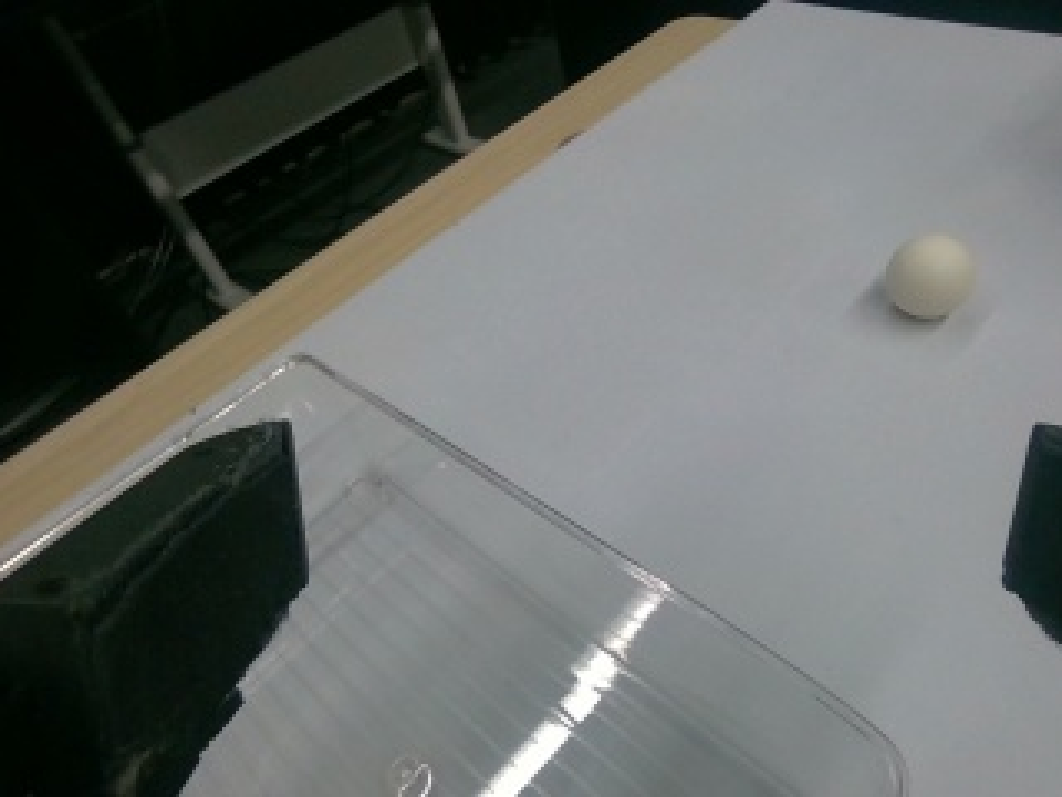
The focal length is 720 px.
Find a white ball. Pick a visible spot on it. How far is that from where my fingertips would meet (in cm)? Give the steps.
Where the fingertips would meet: at (652, 446), depth ≈ 11.4 cm
White ball: at (930, 277), depth ≈ 33.5 cm
Forward = object depth - fingertip depth = 33.5 - 11.4 = 22.1 cm
Right of the fingertips ≈ 14.9 cm
Down from the fingertips ≈ -6.4 cm
Total distance = √(forward² + right² + down²) = √(22.1² + 14.9² + (-6.4)²) = 27.4 cm
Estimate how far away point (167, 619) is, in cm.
6.2
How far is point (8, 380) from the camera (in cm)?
129.0
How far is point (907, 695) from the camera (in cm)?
24.5
